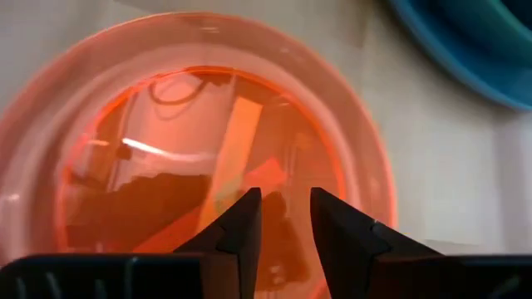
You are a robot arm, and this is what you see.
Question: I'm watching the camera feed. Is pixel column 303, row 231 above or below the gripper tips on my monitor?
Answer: below

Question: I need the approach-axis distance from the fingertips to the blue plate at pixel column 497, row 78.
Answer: 3.0 inches

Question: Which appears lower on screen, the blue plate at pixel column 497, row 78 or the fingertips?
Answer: the fingertips

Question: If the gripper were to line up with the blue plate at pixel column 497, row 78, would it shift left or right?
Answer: right

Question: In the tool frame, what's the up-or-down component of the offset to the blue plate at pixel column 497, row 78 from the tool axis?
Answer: up: 1.6 inches

